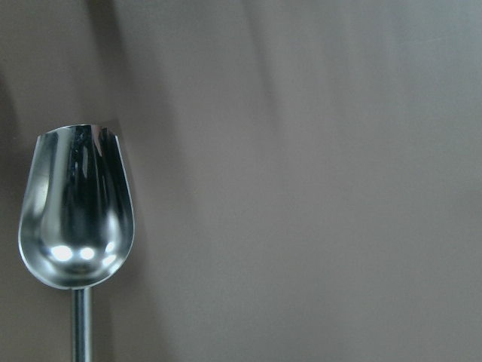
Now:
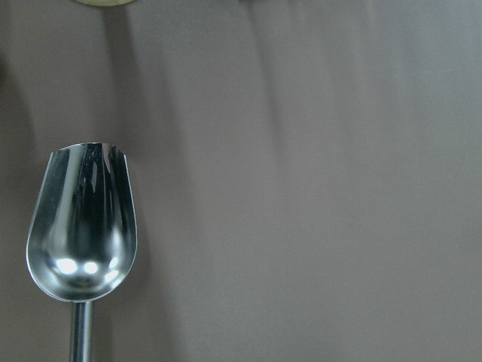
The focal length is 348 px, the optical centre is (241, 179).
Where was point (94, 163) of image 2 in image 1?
[84, 146]
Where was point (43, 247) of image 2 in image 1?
[36, 235]
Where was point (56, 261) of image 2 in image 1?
[51, 249]
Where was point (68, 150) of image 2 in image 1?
[55, 133]
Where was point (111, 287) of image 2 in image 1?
[110, 272]
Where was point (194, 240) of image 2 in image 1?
[191, 221]
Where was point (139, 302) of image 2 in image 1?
[138, 286]
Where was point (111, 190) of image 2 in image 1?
[103, 173]
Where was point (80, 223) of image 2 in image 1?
[74, 209]
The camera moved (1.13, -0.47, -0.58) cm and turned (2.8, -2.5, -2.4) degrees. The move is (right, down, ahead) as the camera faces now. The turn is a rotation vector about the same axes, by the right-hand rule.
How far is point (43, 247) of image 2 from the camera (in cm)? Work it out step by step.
Match in image 1: (36, 235)
Lens distortion: small
Without the rotation = (36, 235) rotated by (-2.8, 2.5, 2.4) degrees = (52, 243)
Disparity in x = 52 − 43 = 9 px, too small to triangulate
Depth ≈ 30.7 cm
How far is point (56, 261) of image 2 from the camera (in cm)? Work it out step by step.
Match in image 1: (51, 249)
Lens distortion: small
Without the rotation = (51, 249) rotated by (-2.8, 2.5, 2.4) degrees = (65, 257)
Disparity in x = 65 − 56 = 9 px, too small to triangulate
Depth ≈ 30.5 cm
